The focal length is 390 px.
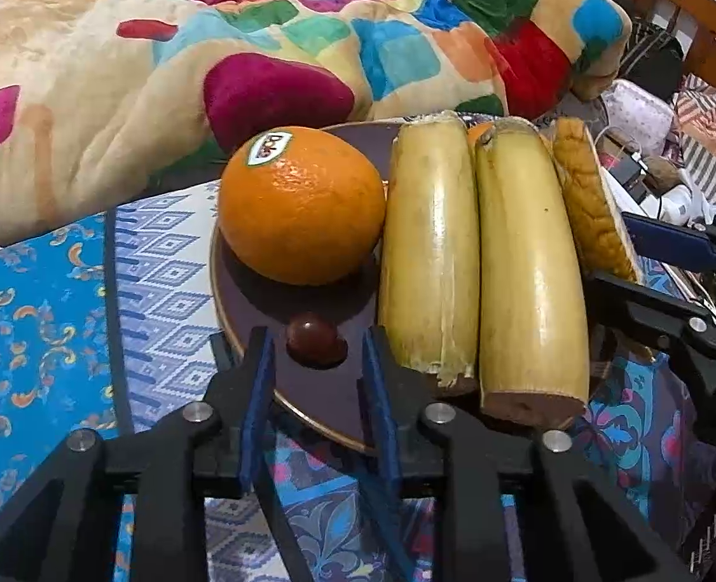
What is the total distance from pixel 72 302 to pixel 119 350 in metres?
0.039

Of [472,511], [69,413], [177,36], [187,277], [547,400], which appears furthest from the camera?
[177,36]

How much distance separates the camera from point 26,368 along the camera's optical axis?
0.125 metres

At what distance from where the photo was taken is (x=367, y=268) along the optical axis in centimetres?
17.7

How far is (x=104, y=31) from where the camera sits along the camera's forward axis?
0.324m

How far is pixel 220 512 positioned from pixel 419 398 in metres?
0.085

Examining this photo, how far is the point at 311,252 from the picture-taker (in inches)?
5.36

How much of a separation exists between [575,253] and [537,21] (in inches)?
21.63

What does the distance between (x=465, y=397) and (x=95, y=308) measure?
160mm

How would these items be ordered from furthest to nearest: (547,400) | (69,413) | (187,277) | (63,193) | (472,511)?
(63,193)
(187,277)
(69,413)
(547,400)
(472,511)

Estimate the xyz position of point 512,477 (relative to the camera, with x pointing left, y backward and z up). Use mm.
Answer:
(-32, -71, -39)

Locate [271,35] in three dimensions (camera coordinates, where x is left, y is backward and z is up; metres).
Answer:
(0.101, -0.395, 0.309)

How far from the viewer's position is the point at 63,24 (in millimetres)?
360

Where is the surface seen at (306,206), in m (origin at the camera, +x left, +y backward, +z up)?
(0.017, -0.129, 0.029)

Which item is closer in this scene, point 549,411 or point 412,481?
point 412,481

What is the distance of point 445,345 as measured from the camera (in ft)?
0.388

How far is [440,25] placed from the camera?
0.482 metres

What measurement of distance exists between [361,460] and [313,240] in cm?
8.2

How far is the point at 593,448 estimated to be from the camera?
5.63 inches

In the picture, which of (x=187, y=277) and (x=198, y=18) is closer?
(x=187, y=277)

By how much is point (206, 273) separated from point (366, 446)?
0.345 feet

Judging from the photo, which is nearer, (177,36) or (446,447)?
(446,447)

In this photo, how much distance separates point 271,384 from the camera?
109mm
